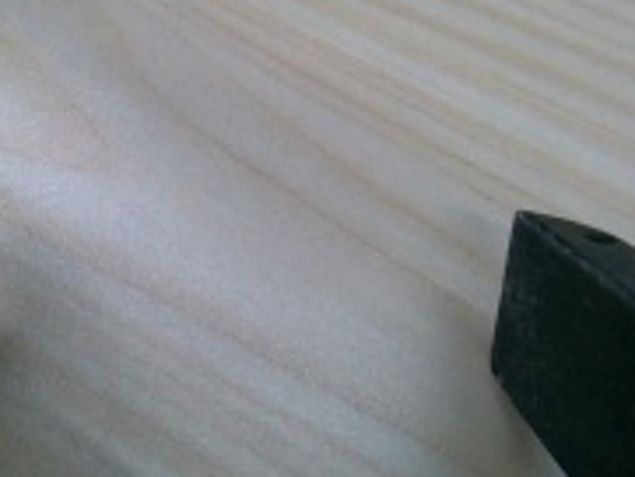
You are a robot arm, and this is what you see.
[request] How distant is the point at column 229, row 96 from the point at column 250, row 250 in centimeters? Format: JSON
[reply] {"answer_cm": 2.9}
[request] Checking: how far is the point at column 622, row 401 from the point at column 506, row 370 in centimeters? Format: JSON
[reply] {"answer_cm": 3.8}
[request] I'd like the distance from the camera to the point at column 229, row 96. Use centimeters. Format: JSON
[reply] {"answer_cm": 13.0}
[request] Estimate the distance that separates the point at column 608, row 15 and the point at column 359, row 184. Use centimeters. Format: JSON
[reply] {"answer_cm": 6.2}
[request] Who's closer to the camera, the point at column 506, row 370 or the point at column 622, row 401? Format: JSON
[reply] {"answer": "point at column 622, row 401"}
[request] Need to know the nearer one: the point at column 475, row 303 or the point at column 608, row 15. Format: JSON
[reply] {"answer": "point at column 475, row 303"}
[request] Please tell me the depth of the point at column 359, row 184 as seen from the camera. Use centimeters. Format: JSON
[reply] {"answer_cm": 12.6}
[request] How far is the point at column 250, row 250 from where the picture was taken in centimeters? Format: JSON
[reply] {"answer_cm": 11.8}
